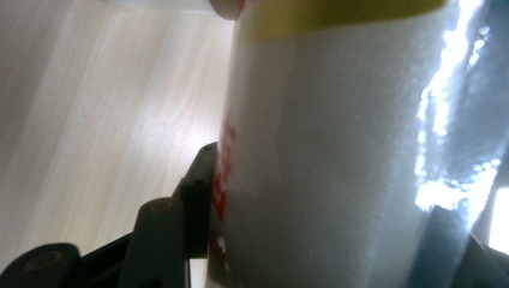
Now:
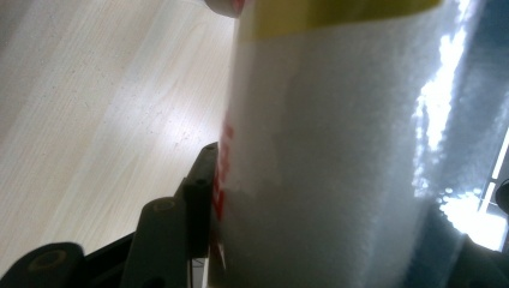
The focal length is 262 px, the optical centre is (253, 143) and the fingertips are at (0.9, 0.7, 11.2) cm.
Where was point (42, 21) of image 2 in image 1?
[68, 55]
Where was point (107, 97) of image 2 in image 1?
[131, 118]
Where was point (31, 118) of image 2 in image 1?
[68, 146]
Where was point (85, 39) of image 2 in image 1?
[106, 65]
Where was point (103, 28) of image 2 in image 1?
[121, 53]
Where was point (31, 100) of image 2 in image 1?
[66, 129]
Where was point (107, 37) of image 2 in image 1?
[125, 61]
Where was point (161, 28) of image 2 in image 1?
[172, 45]
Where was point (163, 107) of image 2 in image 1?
[183, 121]
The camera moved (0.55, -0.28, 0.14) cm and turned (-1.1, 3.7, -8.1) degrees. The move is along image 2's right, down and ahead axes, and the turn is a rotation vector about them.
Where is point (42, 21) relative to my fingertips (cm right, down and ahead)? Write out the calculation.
Same point in image 1: (68, 55)
Lens distortion: small
Corrected for the turn = (68, 55) rotated by (1.1, -3.7, 8.1) degrees = (56, 17)
Parallax in x = 56 - 42 = 14 px
Pixels from centre = 56 - 253 = -197 px
Depth = (focal length * move right - pixels from centre * move ahead) / parallax = (262 * 0.55 - (-197) * 0.14) / 14 = (144.1 - (-27.58)) / 14 = 171.68 / 14 = 12.3 cm
Right of the camera = (x - centre x) * depth / focal length = (42 - 253) * 12.3 / 262 = -9.9 cm
Down from the camera = (y - centre y) * depth / focal length = (21 - 143) * 12.3 / 262 = -5.7 cm
Offset = (right, down, depth) - fingertips = (-9.9, -5.7, 12.3) - (0.9, 0.7, 11.2) = (-10.8, -6.4, 1.1) cm
Between the fingers? no
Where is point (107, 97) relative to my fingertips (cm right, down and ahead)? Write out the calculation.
Same point in image 1: (131, 118)
Lens distortion: small
Corrected for the turn = (131, 118) rotated by (1.1, -3.7, 8.1) degrees = (115, 93)
Parallax in x = 115 - 107 = 8 px, too small to triangulate
Estimated depth ~ 19.1 cm
Right of the camera ~ -10.8 cm
Down from the camera ~ -3.4 cm
Offset = (right, down, depth) - fingertips = (-10.8, -3.4, 19.1) - (0.9, 0.7, 11.2) = (-11.7, -4.1, 7.9) cm
Between the fingers? no
